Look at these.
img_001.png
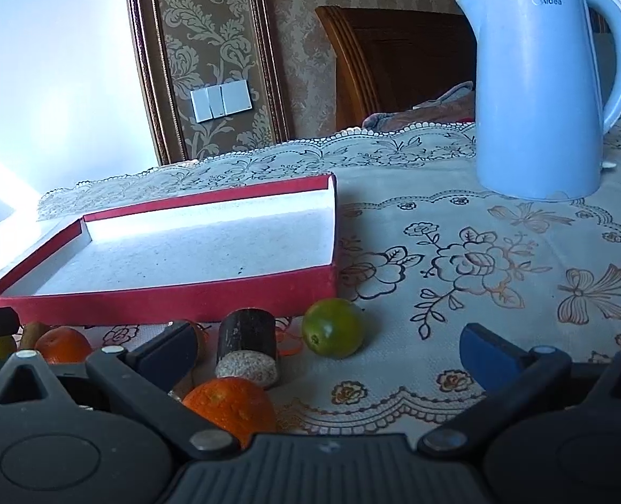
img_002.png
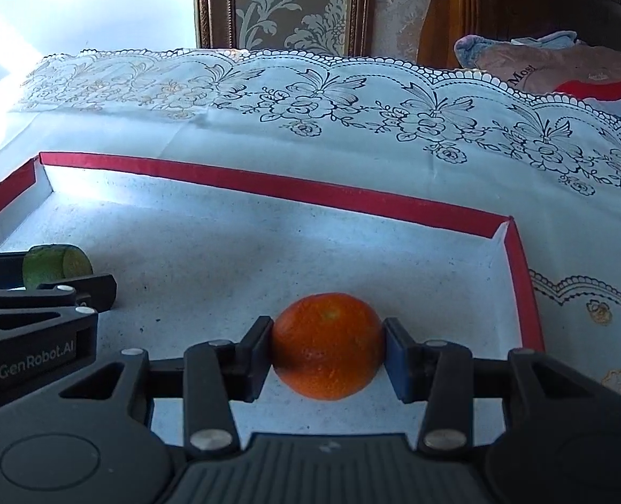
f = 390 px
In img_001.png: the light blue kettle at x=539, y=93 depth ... 32.1 centimetres.
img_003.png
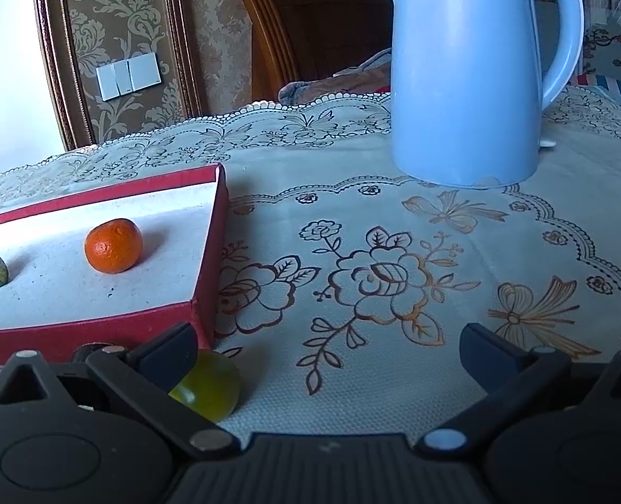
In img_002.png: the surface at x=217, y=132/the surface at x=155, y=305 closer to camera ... The surface at x=155, y=305.
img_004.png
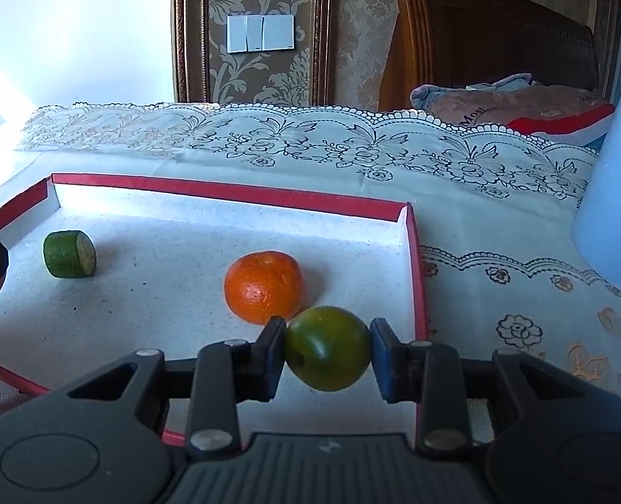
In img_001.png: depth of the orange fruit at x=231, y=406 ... 16.1 centimetres.
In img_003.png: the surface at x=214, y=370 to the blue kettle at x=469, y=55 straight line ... 29.6 centimetres.
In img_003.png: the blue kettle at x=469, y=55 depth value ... 28.0 centimetres.
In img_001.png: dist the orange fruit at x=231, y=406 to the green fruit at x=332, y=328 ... 7.1 centimetres.
